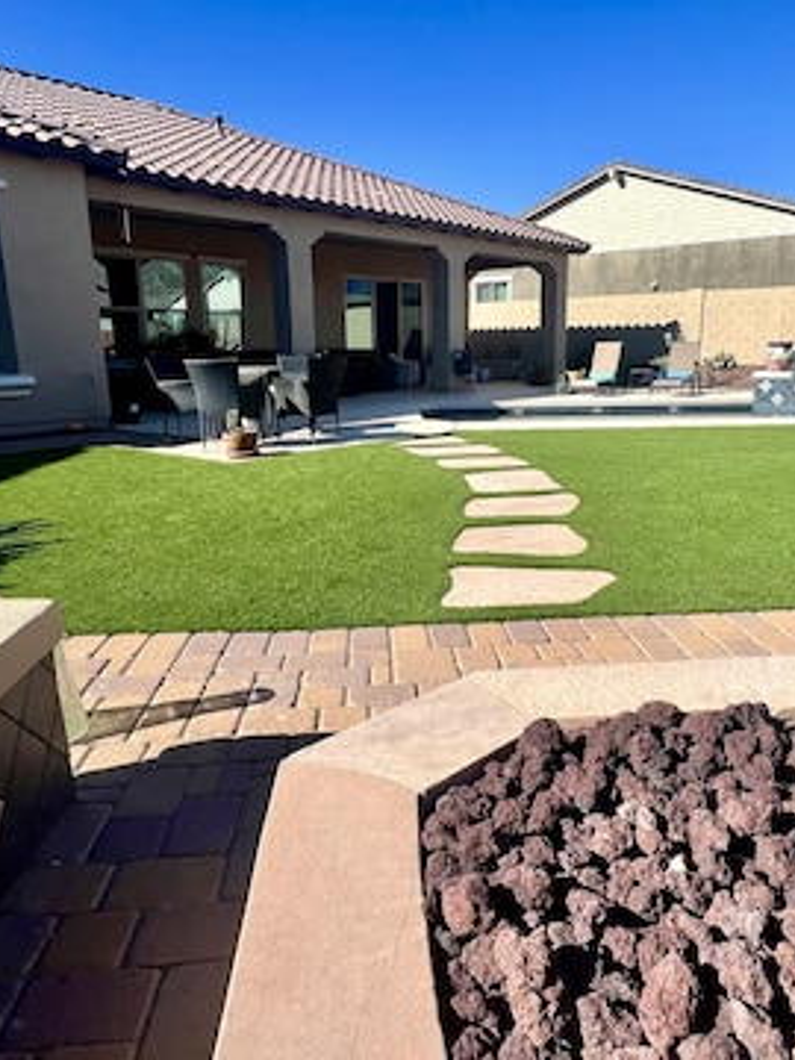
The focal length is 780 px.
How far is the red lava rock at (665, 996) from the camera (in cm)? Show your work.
Edge pixels: (678, 955), (659, 1049)
Actual span ≈ 13.0 cm
Apparent span = √((678 − 659)² + (1049 − 955)²) = 96 px
Distance from the camera = focal length × actual span / apparent span = 780 × 13.0 / 96 = 105.6 cm
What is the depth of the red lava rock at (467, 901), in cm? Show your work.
Edge pixels: (467, 873), (467, 935)
Actual span ≈ 9.6 cm
Apparent span = 935 − 873 = 62 px
Distance from the camera = focal length × actual span / apparent span = 780 × 9.6 / 62 = 120.8 cm
